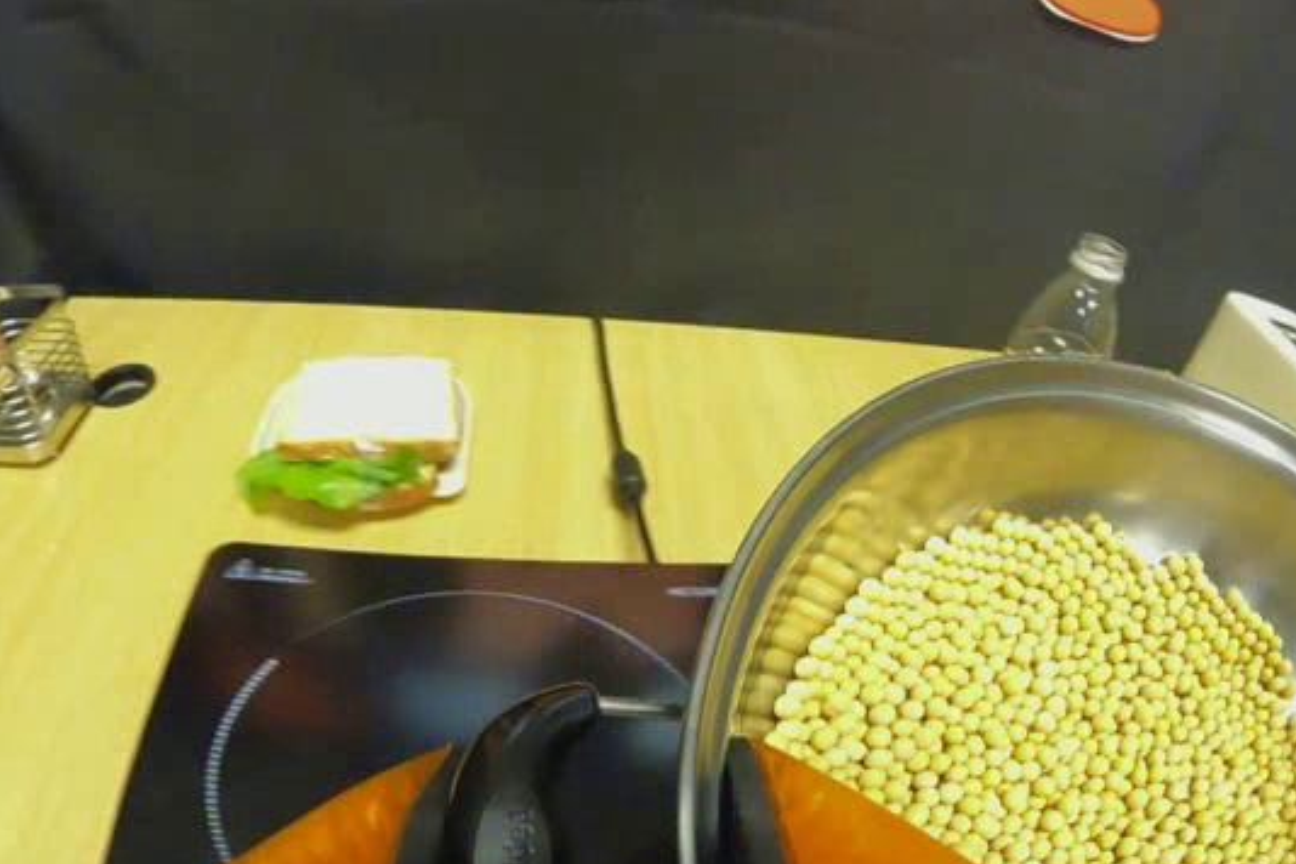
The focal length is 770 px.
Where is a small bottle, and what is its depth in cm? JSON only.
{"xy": [1071, 321], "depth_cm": 36.8}
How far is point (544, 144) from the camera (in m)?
0.60
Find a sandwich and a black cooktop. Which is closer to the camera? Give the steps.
Sandwich: pixel (357, 455), depth ≈ 44.5 cm
Black cooktop: pixel (348, 654), depth ≈ 31.3 cm
Depths: 31.3 < 44.5
Closer to the camera: black cooktop
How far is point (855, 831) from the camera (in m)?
0.10
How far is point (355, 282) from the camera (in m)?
0.70
